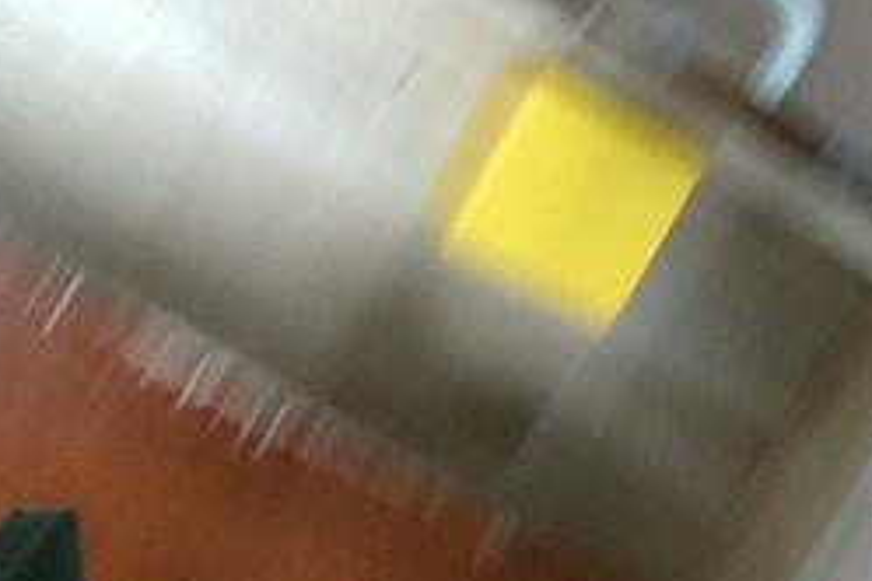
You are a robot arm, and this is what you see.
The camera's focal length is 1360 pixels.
- width of the yellow block: 5.8 centimeters
